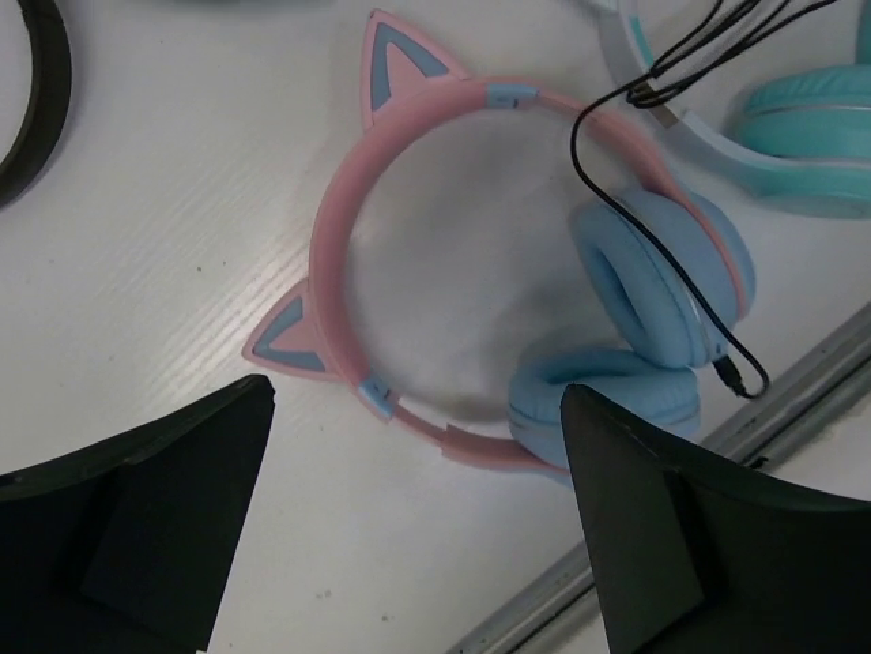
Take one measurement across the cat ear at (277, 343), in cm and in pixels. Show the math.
Physical span: about 3.9 cm
Edges: (243, 355), (318, 331)
Apparent span = sqrt((318 - 243)^2 + (355 - 331)^2) = 79 px
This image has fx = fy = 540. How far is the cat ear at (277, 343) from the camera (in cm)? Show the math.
Distance = focal length * physical span / apparent span = 540 * 3.9 / 79 = 26.7 cm
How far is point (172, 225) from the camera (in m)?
0.264
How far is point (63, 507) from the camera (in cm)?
6.9
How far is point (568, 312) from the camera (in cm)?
29.1
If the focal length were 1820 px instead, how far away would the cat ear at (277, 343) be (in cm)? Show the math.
Distance = focal length * physical span / apparent span = 1820 * 3.9 / 79 = 89.8 cm
